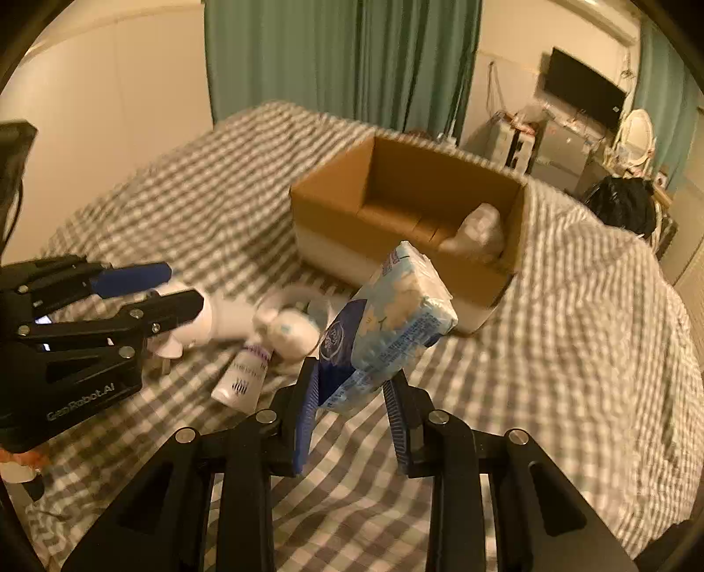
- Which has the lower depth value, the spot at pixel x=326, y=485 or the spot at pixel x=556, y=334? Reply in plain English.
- the spot at pixel x=326, y=485
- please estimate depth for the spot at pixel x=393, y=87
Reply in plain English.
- It's about 175.3 cm away.
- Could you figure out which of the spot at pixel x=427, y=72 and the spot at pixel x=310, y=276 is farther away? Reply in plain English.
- I think the spot at pixel x=427, y=72.
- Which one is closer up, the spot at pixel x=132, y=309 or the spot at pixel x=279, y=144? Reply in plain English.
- The nearer one is the spot at pixel x=132, y=309.
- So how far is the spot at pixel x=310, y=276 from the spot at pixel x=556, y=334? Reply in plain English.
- Approximately 29.3 cm.
